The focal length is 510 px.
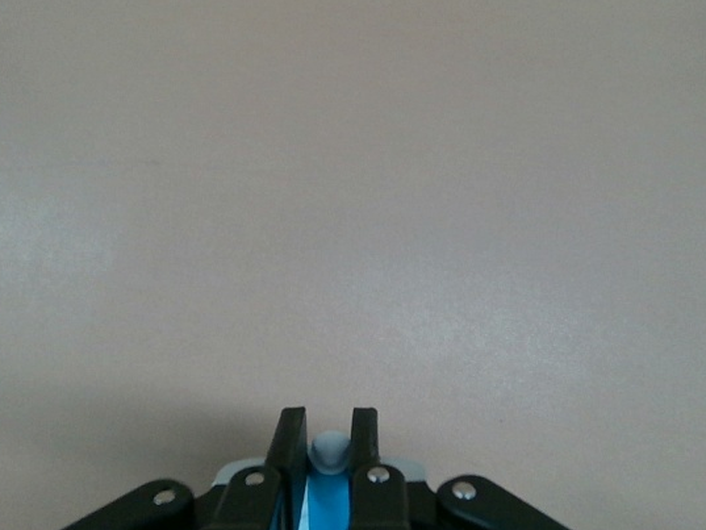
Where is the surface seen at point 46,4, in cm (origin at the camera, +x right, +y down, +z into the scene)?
(-23.6, -20.1, 38.7)

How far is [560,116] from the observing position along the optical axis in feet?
1.14

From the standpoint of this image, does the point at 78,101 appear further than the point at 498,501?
Yes

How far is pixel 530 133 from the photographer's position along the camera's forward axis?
0.34 m

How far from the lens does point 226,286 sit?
1.082ft

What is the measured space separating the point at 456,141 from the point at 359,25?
116 millimetres

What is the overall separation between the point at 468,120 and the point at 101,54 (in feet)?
0.90

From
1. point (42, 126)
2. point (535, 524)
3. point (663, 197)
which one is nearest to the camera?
point (535, 524)

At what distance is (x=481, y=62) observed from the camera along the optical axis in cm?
35.8

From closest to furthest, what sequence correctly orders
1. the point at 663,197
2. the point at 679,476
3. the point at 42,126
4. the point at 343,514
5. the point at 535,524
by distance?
the point at 535,524 → the point at 343,514 → the point at 679,476 → the point at 663,197 → the point at 42,126

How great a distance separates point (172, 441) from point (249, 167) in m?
0.18

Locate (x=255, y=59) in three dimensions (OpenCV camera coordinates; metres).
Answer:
(-0.071, -0.150, 0.367)

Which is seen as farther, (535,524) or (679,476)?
(679,476)

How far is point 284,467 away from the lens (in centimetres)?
12.7

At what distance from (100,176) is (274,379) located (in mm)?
186

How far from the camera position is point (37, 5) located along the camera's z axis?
1.270 ft

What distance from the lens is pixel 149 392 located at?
1.039 ft

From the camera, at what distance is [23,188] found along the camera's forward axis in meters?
0.35

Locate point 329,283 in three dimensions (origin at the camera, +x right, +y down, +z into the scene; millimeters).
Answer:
(-15, 12, 327)

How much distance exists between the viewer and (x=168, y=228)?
341 mm

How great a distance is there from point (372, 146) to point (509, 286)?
0.13 meters

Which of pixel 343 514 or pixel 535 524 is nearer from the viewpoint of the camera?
pixel 535 524

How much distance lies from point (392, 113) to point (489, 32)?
0.10 meters
